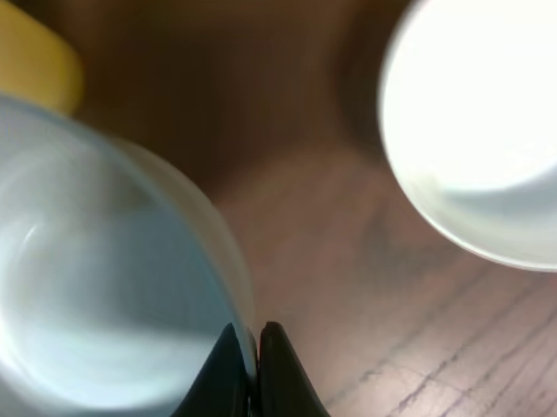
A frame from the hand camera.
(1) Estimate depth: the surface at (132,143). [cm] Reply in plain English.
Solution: In camera coordinates, the surface at (132,143) has a depth of 23.7 cm.
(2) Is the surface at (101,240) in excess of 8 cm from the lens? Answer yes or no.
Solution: yes
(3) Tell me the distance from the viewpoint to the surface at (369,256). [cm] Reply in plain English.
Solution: The surface at (369,256) is at a depth of 21.7 cm.
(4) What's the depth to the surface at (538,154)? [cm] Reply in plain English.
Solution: Relative to the camera, the surface at (538,154) sits at a depth of 19.8 cm.
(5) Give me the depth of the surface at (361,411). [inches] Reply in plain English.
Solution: From where the picture was taken, the surface at (361,411) is about 8.8 in away.
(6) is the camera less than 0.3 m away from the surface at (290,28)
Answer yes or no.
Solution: yes
